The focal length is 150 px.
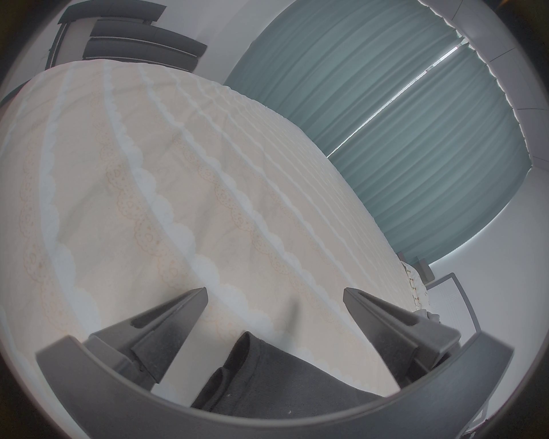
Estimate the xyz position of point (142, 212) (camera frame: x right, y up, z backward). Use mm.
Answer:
(-92, 5, -83)

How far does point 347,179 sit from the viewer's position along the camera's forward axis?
1.332 m

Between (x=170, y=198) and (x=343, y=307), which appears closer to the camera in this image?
(x=170, y=198)

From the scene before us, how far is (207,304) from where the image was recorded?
0.084m

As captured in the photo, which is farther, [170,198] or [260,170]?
[260,170]

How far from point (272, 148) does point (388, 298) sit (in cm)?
51.4

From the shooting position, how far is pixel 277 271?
13.8cm

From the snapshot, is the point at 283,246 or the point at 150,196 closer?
the point at 150,196

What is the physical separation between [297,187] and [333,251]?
0.452 feet

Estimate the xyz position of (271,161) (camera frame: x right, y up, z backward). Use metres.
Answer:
(-0.006, 0.110, -0.270)

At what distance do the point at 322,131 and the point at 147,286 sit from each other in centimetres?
158.9

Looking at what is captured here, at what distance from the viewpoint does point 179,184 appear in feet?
0.377

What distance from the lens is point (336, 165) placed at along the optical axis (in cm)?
132.9

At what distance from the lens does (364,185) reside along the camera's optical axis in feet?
4.189

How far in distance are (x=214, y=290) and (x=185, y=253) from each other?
1.28 inches

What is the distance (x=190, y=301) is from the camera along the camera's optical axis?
0.225 ft

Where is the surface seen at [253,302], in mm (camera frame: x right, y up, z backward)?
(-16, -65, -105)

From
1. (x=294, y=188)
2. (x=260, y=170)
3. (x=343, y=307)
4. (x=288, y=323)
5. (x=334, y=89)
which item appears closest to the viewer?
(x=288, y=323)

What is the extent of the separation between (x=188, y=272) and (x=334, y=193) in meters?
0.489

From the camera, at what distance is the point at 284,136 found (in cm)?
48.8

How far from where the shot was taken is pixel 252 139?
0.900 ft

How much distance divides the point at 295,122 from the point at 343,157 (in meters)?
0.600

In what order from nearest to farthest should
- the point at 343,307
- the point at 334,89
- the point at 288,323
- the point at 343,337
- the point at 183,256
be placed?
the point at 183,256 → the point at 288,323 → the point at 343,337 → the point at 343,307 → the point at 334,89
